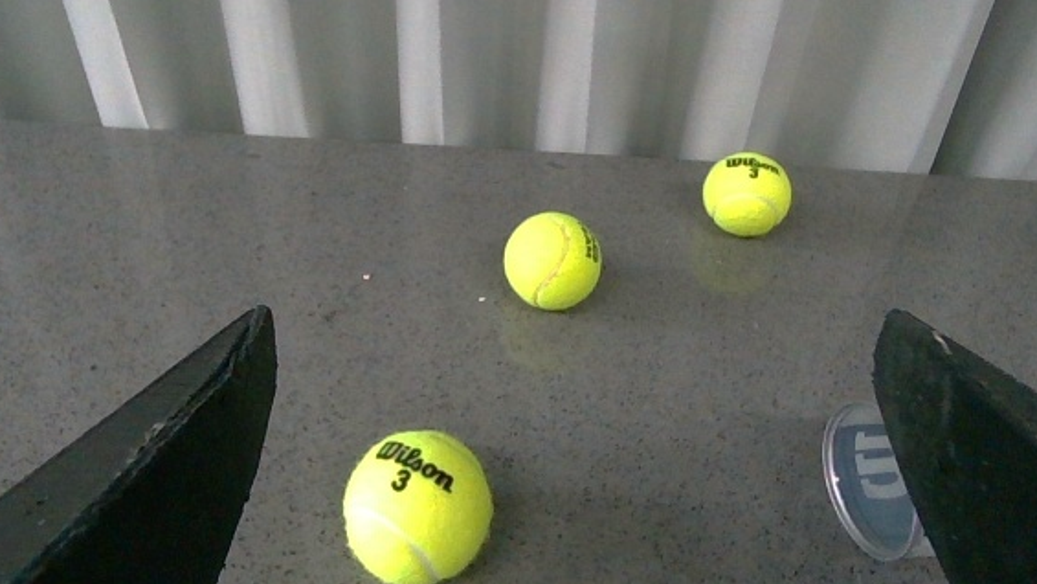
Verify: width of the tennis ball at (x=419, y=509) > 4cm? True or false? true
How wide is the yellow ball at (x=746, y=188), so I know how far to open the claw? 6.6cm
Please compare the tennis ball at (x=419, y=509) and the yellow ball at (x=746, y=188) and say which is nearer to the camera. the tennis ball
